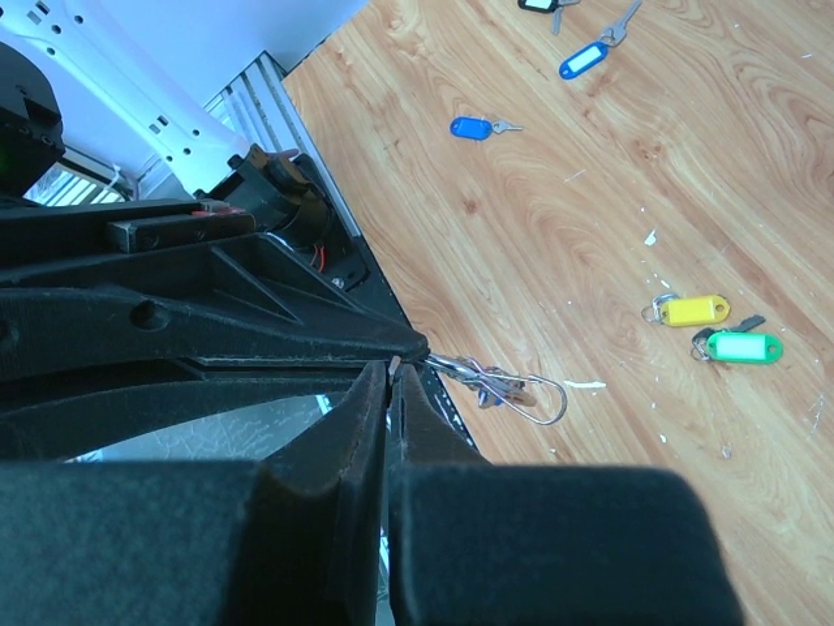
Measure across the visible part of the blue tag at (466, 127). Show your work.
Real size ≈ 4.5 cm
Edge pixels: (451, 125), (491, 131)
Size in pixels = sqrt((491 - 451)^2 + (131 - 125)^2) = 40 px
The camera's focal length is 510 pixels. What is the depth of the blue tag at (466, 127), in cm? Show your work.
Depth = focal length * real size / size in pixels = 510 * 4.5 / 40 = 57.4 cm
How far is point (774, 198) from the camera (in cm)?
40.1
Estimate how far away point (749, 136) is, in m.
0.420
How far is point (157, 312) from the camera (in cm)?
13.7
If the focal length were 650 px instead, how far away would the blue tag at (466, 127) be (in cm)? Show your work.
Depth = focal length * real size / size in pixels = 650 * 4.5 / 40 = 73.1 cm
